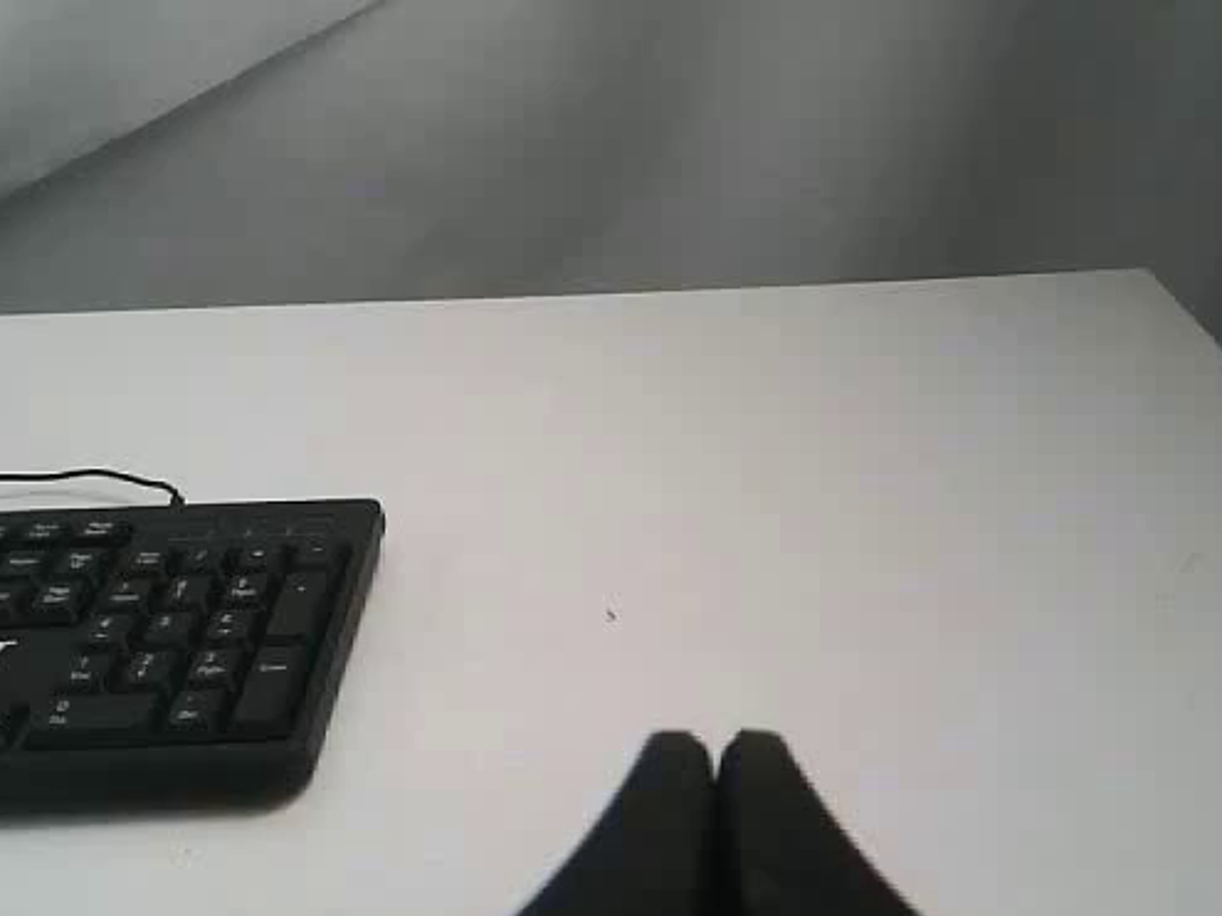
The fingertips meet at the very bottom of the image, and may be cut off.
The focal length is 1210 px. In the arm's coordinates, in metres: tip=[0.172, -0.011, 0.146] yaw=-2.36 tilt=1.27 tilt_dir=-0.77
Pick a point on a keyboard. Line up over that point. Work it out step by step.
Keyboard: pixel (117, 660)
Going straight down, the gripper lands: below the picture
Gap right in the picture ≈ -0.187 m
Gap up in the picture ≈ 0.206 m
Picture right, in the arm's axes = (cos(yaw), sin(yaw)) = (cos(-2.36), sin(-2.36)) = (-0.710, -0.704)
Picture up, in the arm's axes = (-sin(yaw), cos(yaw)) = (0.704, -0.710)
Move = gap right × picture right + gap up × picture up = -0.187 × (-0.710, -0.704) + 0.206 × (0.704, -0.710) = (0.278, -0.015) m
Target = tip + move = (0.172, -0.011) + (0.278, -0.015) = (0.450, -0.026) m
Distance to move = √(0.278² + (-0.015)²) = 0.278 m
Lined up already (within 0.02 m)? 0.278 ≥ 0.02, so no
